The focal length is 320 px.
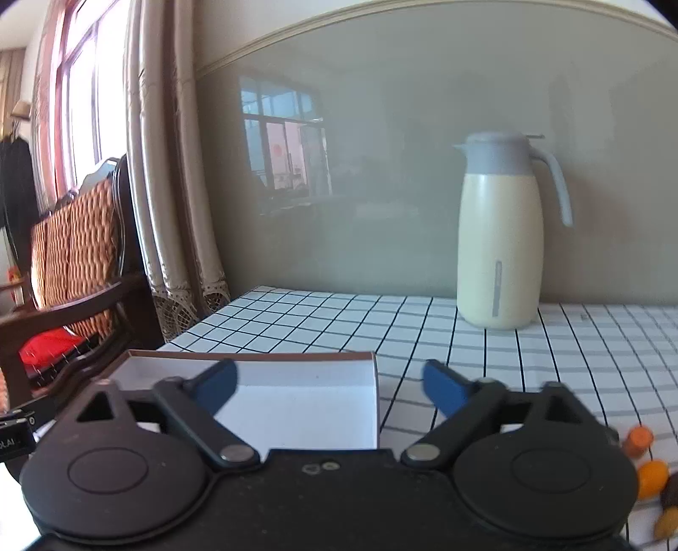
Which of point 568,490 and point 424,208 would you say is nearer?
point 568,490

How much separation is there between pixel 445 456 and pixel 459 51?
0.564 m

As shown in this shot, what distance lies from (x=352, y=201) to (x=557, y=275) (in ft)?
1.269

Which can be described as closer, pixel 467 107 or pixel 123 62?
pixel 467 107

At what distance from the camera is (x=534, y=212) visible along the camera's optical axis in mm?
344

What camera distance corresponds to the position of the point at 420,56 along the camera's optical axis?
0.410 metres

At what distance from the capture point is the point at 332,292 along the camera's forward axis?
635mm

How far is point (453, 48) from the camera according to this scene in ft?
1.250

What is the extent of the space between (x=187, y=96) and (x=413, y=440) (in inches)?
28.58

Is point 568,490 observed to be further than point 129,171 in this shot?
No

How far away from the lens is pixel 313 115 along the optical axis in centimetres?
52.7

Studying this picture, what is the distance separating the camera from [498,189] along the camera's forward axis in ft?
1.127

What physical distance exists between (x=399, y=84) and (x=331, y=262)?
357mm

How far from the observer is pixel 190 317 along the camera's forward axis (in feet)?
2.168

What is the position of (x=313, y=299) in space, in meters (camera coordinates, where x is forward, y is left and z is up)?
(0.590, 0.035, -0.020)

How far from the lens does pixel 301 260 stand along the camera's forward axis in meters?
0.642

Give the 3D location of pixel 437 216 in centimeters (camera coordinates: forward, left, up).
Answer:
(50.0, -17.4, 12.0)

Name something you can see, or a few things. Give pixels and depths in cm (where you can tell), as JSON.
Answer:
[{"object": "box", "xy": [297, 373], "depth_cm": 33.3}, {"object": "loose fruit", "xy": [651, 479]}]
